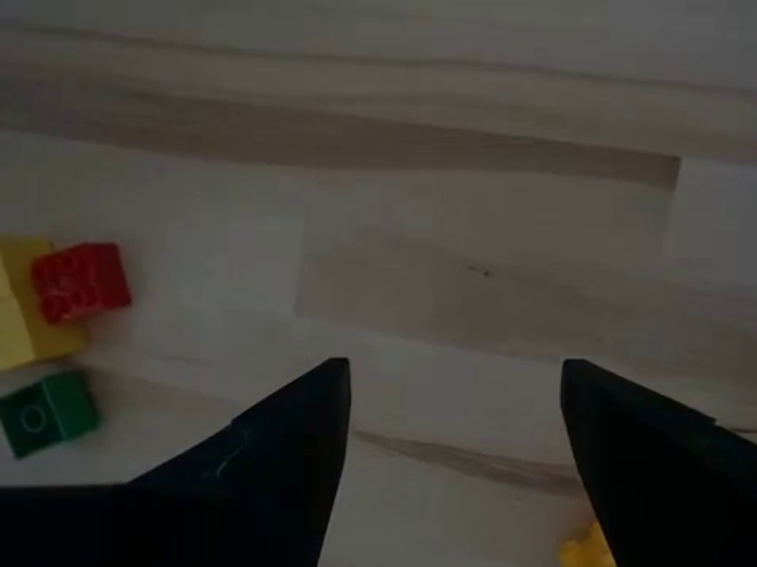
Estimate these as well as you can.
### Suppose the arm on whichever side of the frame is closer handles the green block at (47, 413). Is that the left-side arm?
yes

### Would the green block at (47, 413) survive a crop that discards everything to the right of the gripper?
yes

